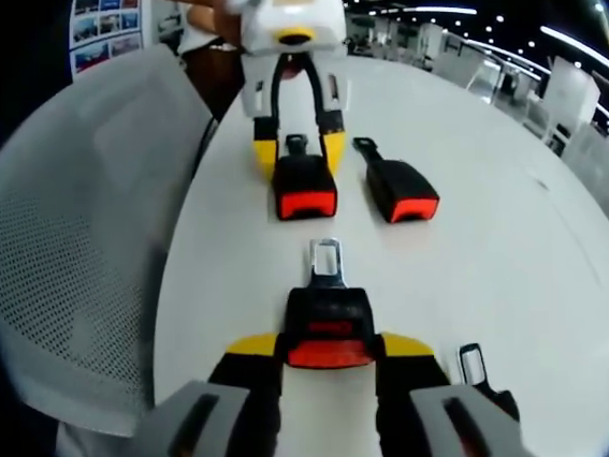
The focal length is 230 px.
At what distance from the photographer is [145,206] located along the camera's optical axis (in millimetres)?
185

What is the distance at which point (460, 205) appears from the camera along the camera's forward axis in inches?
8.13

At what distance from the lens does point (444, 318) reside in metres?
0.129

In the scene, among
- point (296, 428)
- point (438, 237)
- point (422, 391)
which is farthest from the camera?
point (438, 237)

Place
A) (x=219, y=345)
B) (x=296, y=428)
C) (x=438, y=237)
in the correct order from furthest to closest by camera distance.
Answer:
(x=438, y=237) > (x=219, y=345) > (x=296, y=428)

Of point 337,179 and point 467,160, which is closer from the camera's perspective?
point 337,179

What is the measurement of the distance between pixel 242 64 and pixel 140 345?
0.793ft

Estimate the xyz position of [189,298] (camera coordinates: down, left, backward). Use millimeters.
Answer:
(50, 84, -144)

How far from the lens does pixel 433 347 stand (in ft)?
0.382

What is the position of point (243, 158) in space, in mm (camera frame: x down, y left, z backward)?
(-86, 75, -262)

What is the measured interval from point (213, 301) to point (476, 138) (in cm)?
53.1

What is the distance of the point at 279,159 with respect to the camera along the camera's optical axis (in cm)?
21.3

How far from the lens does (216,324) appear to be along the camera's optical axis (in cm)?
13.2

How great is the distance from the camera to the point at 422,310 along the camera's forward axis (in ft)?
0.443

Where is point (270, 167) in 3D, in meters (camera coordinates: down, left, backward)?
(-0.057, 0.033, -0.208)

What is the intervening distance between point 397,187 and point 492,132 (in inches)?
20.81

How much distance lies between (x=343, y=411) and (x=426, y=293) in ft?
0.330

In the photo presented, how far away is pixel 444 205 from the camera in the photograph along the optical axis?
0.206 m

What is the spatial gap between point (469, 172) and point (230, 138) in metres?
0.350

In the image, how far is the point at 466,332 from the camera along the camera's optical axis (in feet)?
0.391

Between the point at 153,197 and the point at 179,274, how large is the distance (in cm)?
9.9

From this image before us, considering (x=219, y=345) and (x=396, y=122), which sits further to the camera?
(x=396, y=122)

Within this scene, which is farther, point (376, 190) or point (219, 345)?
point (376, 190)
